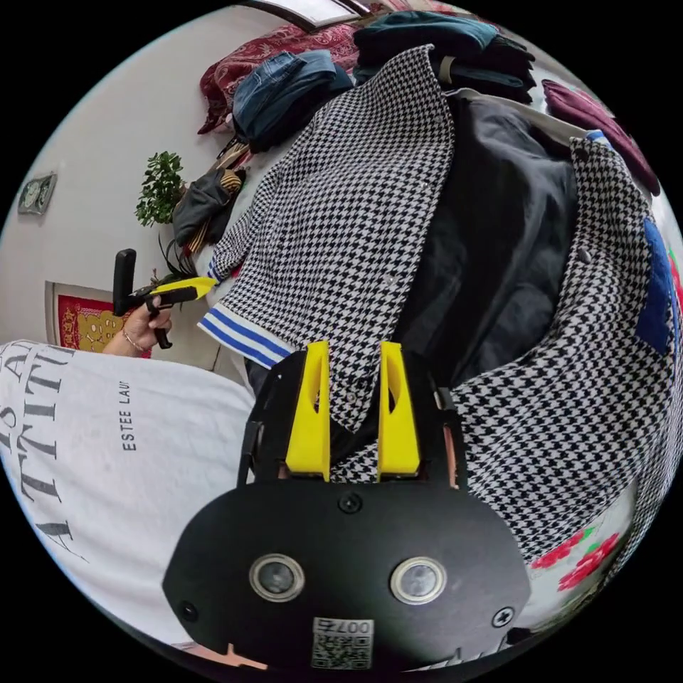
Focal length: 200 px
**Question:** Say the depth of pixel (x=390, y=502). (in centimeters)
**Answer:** 4.3 centimeters.

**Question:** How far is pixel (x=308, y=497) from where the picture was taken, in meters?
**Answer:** 0.045 meters.

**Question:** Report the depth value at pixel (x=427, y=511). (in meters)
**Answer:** 0.040 meters.

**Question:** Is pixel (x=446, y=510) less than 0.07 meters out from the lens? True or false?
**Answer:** True.

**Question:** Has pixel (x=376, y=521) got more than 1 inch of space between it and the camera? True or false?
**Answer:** True.

